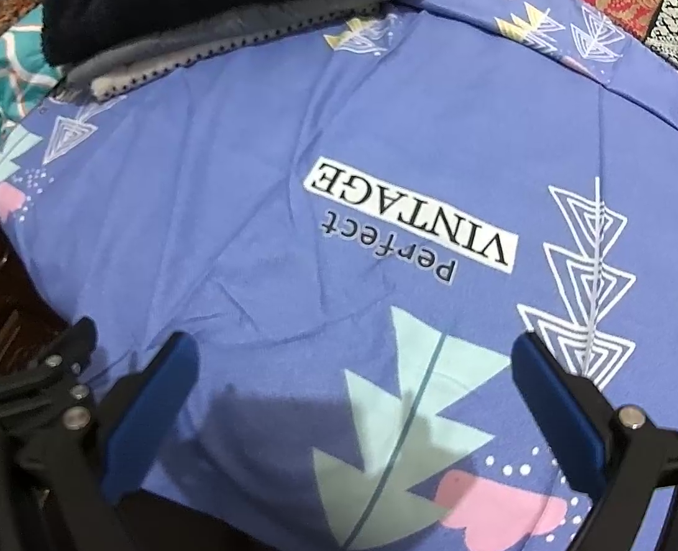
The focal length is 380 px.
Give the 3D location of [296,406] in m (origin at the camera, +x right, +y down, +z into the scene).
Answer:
(-0.027, 0.083, 0.234)

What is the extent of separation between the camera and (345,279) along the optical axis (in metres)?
0.276

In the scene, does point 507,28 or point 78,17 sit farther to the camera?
point 507,28

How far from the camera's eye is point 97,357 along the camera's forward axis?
0.253 m

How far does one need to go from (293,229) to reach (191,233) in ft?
0.262

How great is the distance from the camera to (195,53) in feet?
1.384

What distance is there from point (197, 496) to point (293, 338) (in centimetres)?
13.7

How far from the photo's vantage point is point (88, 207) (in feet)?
1.070

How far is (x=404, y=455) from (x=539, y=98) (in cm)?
39.4

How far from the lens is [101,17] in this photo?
32.8 cm

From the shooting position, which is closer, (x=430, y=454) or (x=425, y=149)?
(x=430, y=454)

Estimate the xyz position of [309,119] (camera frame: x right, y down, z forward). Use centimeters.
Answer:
(-2.8, -14.7, 34.4)

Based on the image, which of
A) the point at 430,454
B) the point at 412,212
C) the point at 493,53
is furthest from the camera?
the point at 493,53

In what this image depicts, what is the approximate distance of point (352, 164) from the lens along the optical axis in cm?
32.2

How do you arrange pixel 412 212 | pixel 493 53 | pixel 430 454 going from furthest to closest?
pixel 493 53, pixel 412 212, pixel 430 454

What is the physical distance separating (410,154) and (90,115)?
42.6 cm

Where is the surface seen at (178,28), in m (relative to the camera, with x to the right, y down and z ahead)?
(-0.207, -0.302, 0.380)

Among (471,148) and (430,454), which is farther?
(471,148)

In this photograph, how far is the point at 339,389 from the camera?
240 mm

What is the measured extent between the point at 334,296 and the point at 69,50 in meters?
0.464

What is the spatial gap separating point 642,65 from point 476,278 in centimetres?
46.7

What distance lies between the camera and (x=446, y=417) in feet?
0.761

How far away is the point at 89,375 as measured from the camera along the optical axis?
0.816 feet
